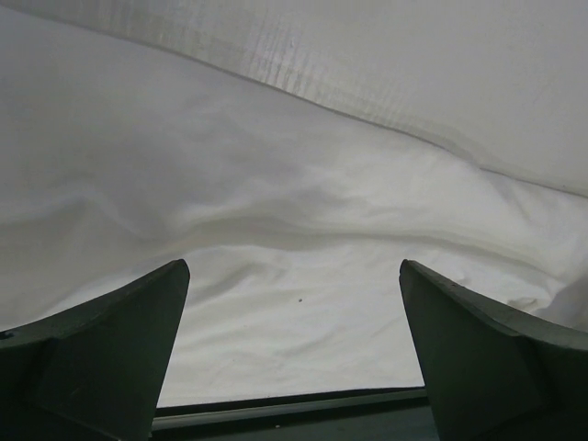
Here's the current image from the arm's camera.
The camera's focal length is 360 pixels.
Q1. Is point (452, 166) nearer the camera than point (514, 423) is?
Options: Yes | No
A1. No

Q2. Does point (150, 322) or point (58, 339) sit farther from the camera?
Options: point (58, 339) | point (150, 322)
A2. point (150, 322)

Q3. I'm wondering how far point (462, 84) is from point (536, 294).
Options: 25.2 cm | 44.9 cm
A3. 25.2 cm

